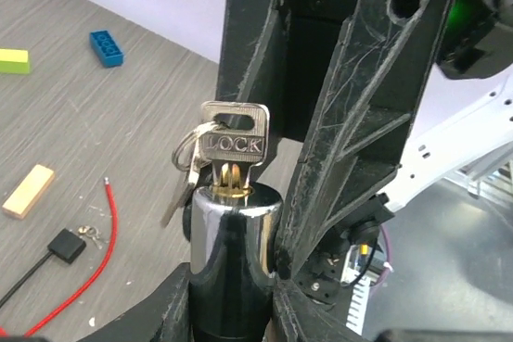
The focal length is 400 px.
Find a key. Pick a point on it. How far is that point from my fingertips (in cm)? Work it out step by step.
Where the fingertips would meet: at (227, 272), depth ≈ 14.9 cm
Key: at (234, 147), depth ≈ 10.4 cm
Forward = object depth - fingertip depth = 10.4 - 14.9 = -4.5 cm
Right of the fingertips ≈ 0.3 cm
Down from the fingertips ≈ -3.8 cm
Straight-line distance = sqrt(forward^2 + right^2 + down^2) = sqrt((-4.5)^2 + 0.3^2 + (-3.8)^2) = 5.9 cm
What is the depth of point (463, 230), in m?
0.701
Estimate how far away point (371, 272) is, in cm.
59.7
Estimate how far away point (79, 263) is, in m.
0.491
